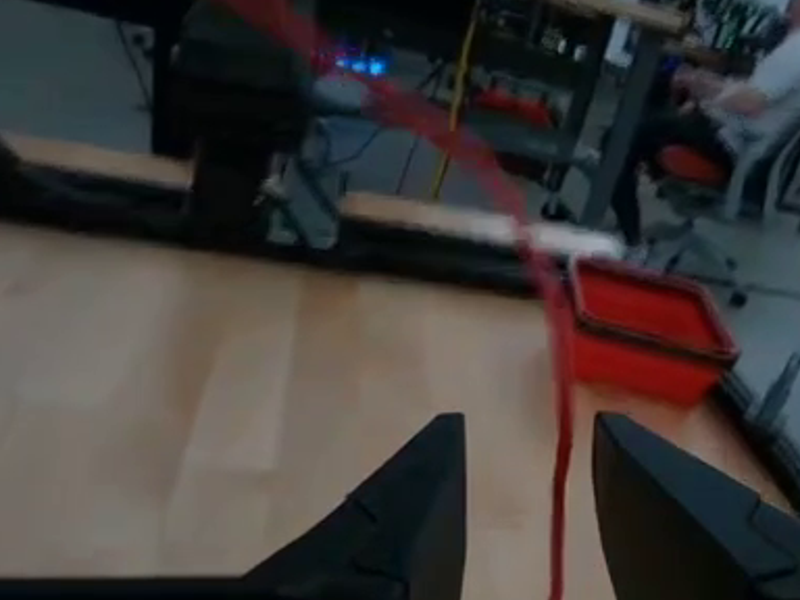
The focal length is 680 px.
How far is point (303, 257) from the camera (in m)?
0.508
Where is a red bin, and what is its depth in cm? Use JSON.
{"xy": [653, 342], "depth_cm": 44.1}
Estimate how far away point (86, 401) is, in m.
0.336
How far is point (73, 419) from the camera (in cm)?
32.4
